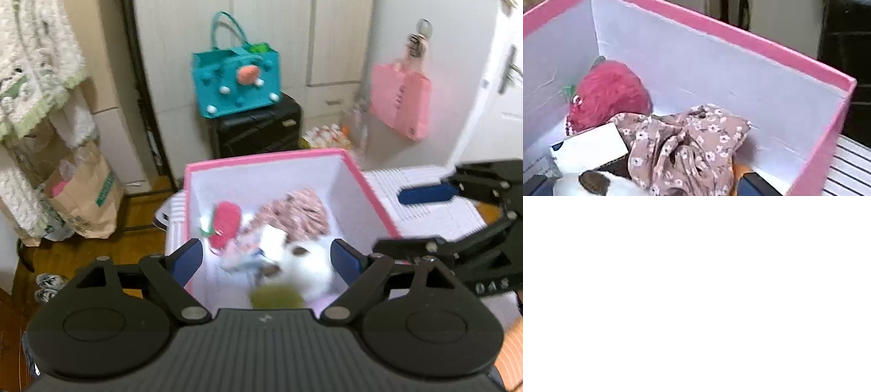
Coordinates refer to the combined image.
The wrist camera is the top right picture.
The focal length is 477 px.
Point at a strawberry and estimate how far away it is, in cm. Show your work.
Pixel: (609, 93)
Opposite edges: (571, 101), (641, 82)
Size in pixels = √((641 − 571)² + (101 − 82)²) = 73 px
True size ≈ 5.3 cm
Distance from the camera = focal length × true size / size in pixels = 477 × 5.3 / 73 = 34.6 cm
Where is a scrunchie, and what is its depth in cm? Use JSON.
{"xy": [681, 146], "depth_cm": 26.2}
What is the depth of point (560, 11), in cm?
32.9
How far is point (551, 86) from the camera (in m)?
0.353
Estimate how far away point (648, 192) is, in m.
0.256
